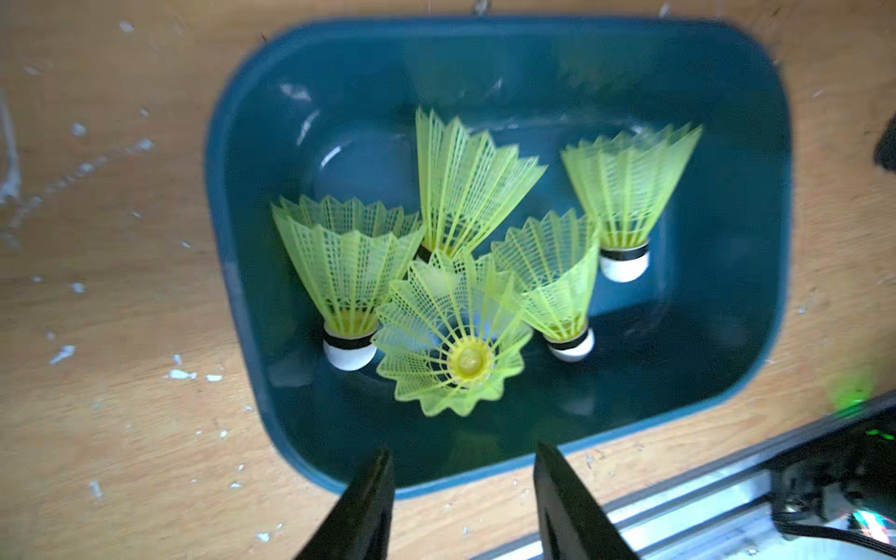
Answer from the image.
hand lateral shift for the neon yellow-green shuttlecock at (477, 179) = right 0.011 meters
forward reach from the gripper tips to the neon yellow-green shuttlecock at (477, 179) = 0.090 meters
Hand cam up/down from the tool axis for the neon yellow-green shuttlecock at (477, 179) = up
